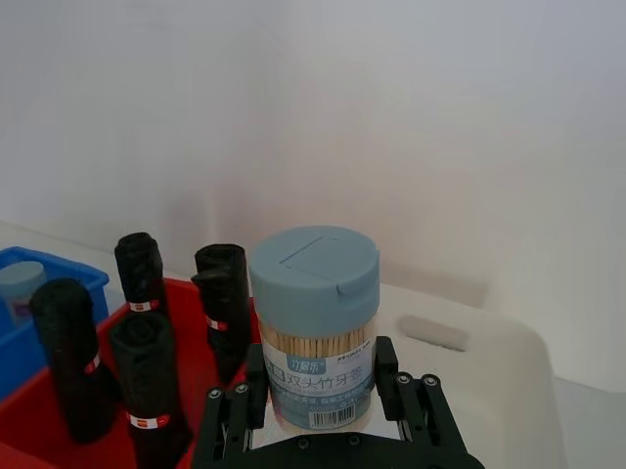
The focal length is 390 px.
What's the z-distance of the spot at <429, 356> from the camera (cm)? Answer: 41.7cm.
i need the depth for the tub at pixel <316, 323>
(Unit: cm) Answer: 11.7cm.
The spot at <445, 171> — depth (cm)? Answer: 40.3cm.
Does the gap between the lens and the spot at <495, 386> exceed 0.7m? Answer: Nope.
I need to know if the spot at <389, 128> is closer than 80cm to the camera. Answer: Yep.
